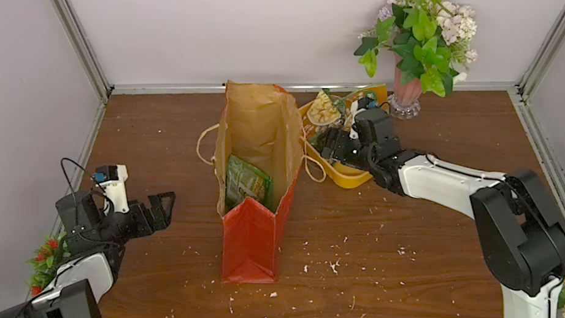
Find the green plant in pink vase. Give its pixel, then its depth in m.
(428, 35), 0.903 m
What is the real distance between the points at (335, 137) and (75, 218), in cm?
50.0
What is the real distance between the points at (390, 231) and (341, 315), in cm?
21.2
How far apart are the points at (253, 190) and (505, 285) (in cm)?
56.4
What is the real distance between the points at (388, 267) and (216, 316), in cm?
35.6
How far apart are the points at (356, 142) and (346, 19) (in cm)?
34.4
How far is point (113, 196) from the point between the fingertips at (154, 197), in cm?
11.2
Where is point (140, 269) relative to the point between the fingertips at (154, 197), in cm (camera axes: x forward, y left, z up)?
1.3, 3.4, -15.2
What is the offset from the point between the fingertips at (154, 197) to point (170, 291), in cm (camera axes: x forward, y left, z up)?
-3.1, -4.1, -18.3
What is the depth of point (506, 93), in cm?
124.0
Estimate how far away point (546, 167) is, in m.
1.090
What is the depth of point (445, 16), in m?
0.940
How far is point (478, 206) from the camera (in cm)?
54.7
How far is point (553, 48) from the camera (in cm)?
112.3
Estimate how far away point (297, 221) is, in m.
0.982
